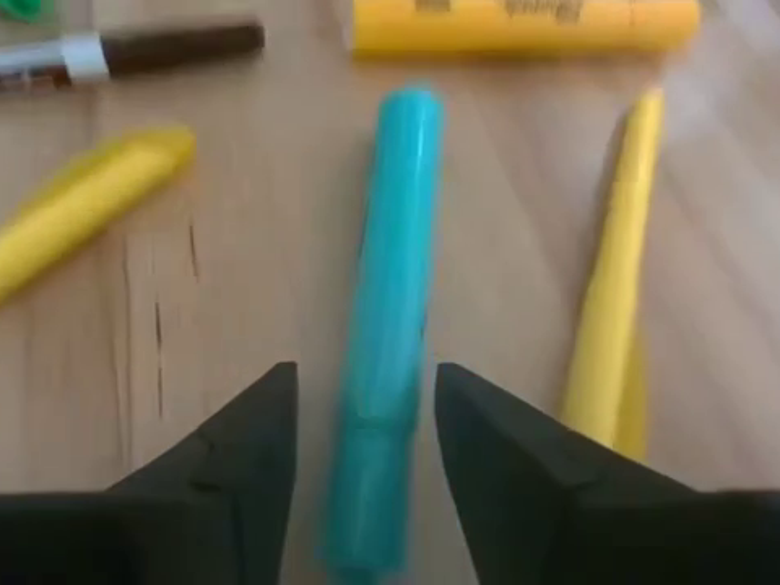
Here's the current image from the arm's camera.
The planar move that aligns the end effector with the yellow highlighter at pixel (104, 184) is 64 mm left and 36 mm up.
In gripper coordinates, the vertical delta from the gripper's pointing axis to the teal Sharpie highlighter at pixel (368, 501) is 14 mm down.
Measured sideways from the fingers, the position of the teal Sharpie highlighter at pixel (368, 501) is 2 mm left.
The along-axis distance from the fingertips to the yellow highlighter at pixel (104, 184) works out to 34 mm.
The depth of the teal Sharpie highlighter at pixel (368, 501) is 97 mm.
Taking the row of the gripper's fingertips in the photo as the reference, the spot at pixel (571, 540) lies below it.
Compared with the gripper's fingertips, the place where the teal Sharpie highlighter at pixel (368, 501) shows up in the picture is lower.
